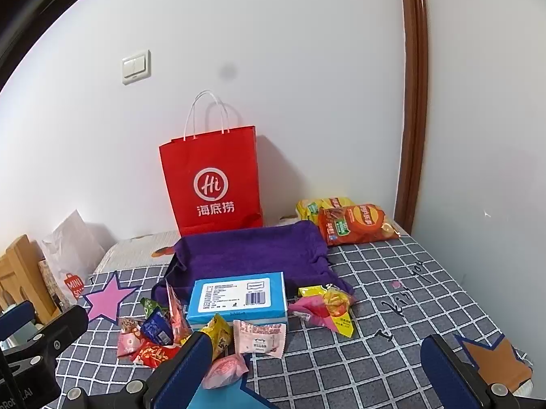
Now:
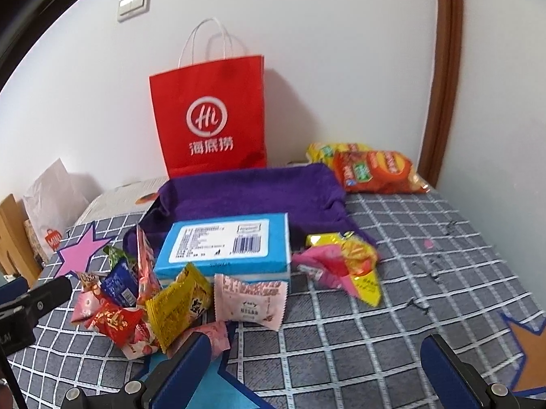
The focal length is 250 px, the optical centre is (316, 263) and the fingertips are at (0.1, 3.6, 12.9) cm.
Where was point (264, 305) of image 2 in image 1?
[270, 340]
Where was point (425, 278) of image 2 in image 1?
[392, 313]
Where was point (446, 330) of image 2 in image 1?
[405, 351]
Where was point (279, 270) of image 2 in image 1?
[279, 316]
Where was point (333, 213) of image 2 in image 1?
[318, 267]
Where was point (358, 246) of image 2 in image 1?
[335, 295]
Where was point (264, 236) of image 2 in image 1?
[267, 291]
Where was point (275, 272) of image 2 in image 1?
[277, 317]
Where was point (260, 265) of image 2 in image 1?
[266, 313]
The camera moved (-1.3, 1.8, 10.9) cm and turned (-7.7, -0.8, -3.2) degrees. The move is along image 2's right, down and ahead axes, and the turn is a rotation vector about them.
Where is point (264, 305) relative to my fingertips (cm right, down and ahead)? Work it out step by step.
Same point in image 1: (270, 340)
Lens distortion: small
With the camera's turn undone = (270, 340) rotated by (7.7, 0.8, 3.2) degrees = (272, 302)
Shift in x = 272 - 264 = 8 px, too small to triangulate
Depth ~ 24.9 cm
Right of the camera ~ -5.3 cm
Down from the camera ~ 4.3 cm
Offset = (right, down, depth) - fingertips = (-5.3, 4.3, 24.9) - (0.1, 3.6, 12.9) = (-5.4, 0.7, 12.0) cm
Between the fingers? no
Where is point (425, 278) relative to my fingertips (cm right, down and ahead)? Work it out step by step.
Same point in image 1: (392, 313)
Lens distortion: too large to triangulate
Depth ~ 30.9 cm
Right of the camera ~ 14.6 cm
Down from the camera ~ 2.0 cm
Offset = (right, down, depth) - fingertips = (14.6, 2.0, 30.9) - (0.1, 3.6, 12.9) = (14.5, -1.6, 18.0) cm
Between the fingers? no
